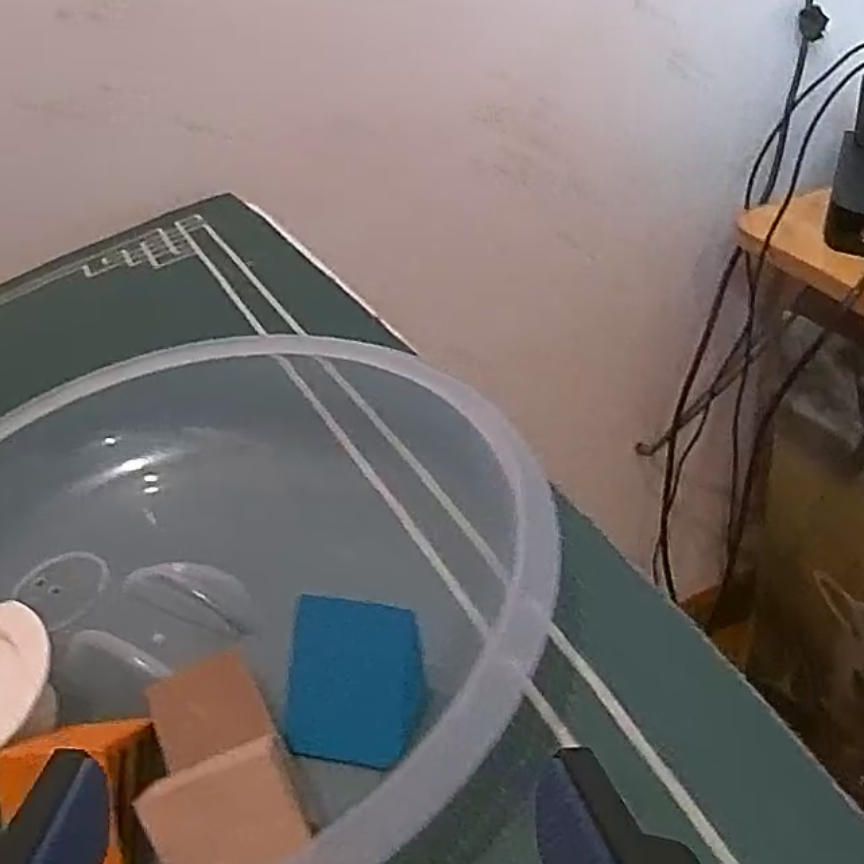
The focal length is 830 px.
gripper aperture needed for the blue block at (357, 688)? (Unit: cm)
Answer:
About 3.2 cm.
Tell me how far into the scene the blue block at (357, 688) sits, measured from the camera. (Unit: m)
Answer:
That's 0.187 m.
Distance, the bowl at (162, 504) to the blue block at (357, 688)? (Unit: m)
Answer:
~0.120 m
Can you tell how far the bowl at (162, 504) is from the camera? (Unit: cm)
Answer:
The bowl at (162, 504) sits about 27.9 cm away.
